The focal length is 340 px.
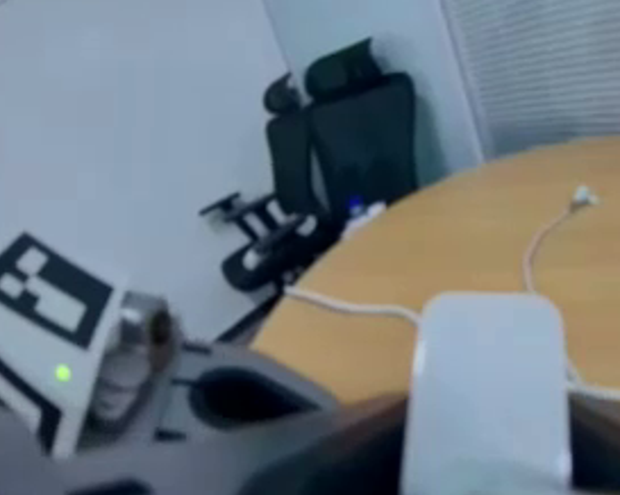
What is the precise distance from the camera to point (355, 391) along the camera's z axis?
1.107ft

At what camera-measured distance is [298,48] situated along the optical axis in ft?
5.247

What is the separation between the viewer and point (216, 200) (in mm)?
1965

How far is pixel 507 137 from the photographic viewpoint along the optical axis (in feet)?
2.788

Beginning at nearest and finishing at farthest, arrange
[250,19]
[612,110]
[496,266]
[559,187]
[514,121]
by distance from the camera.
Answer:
[496,266], [559,187], [612,110], [514,121], [250,19]

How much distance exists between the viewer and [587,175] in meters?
0.443

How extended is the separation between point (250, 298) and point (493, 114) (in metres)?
1.694

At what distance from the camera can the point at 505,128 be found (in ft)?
2.765

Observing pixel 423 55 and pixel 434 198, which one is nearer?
pixel 434 198

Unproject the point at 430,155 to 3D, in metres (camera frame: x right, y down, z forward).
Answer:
(0.428, -0.349, 1.209)

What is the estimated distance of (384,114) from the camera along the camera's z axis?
43.83 inches

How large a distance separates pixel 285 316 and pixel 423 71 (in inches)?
35.99

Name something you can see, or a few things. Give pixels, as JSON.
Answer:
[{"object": "charger", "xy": [489, 368]}]

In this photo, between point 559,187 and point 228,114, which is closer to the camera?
point 559,187

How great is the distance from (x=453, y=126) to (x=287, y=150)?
0.916 metres

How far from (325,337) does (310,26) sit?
57.34 inches

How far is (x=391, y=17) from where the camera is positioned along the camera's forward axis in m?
1.003

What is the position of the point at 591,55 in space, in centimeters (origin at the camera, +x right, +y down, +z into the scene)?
(57.9, -45.0, 51.2)
